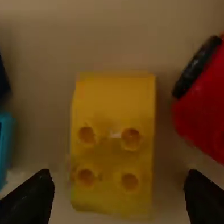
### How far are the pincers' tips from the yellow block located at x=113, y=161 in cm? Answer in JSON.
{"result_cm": 1.8}

